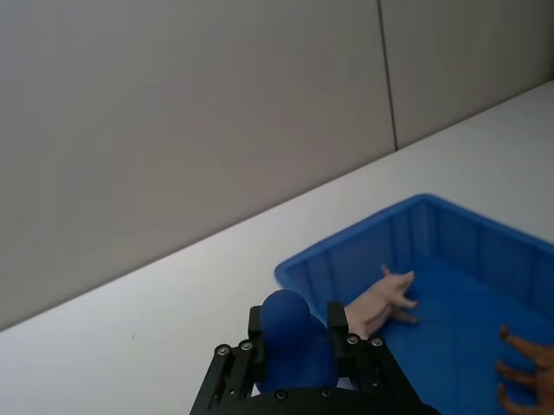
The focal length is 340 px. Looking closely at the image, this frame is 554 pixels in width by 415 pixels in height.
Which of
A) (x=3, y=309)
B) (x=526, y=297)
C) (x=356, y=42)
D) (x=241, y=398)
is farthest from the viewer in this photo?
(x=356, y=42)

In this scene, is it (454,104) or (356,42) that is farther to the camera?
(454,104)

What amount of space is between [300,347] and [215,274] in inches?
11.37

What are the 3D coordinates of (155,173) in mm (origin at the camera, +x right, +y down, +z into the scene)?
(-168, -40, 466)

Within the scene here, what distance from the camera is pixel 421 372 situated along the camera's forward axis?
9.87 inches

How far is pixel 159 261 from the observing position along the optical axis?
488 mm

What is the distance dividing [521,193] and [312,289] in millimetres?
302

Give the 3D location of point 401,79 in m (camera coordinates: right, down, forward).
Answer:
(0.211, -0.211, 0.584)

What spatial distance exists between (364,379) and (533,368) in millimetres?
175

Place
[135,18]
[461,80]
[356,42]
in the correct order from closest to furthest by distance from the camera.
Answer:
[135,18]
[356,42]
[461,80]

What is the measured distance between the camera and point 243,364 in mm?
145

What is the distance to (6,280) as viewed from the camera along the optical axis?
1.407 ft

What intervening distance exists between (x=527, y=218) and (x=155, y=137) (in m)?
0.457

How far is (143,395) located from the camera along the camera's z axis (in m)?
0.297

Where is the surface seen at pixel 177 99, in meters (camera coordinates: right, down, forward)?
(-0.133, -0.135, 0.449)

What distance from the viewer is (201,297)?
39.6 centimetres

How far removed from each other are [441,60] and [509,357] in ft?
1.730

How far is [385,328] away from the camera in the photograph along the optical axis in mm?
291

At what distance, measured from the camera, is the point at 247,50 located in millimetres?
465

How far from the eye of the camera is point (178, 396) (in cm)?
28.7

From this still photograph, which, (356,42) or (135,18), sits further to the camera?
(356,42)

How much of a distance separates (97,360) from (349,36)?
539mm
